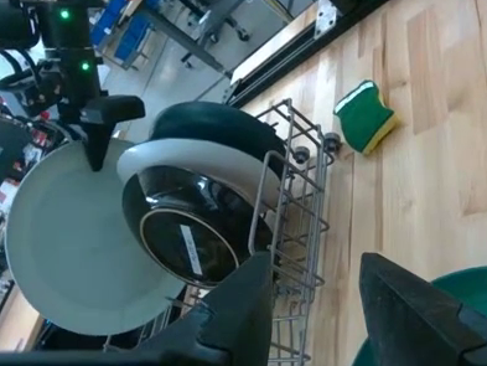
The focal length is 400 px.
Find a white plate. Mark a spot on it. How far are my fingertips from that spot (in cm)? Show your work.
Where the fingertips would meet: pixel (318, 269), depth ≈ 11.0 cm
White plate: pixel (94, 283), depth ≈ 54.4 cm
Forward = object depth − fingertip depth = 54.4 − 11.0 = 43.4 cm
Right of the fingertips ≈ -26.3 cm
Down from the fingertips ≈ 9.5 cm
Straight-line distance = √(forward² + right² + down²) = √(43.4² + (-26.3)² + 9.5²) = 51.6 cm
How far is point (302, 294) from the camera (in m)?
0.47
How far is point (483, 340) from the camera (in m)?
0.06
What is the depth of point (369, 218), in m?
0.46
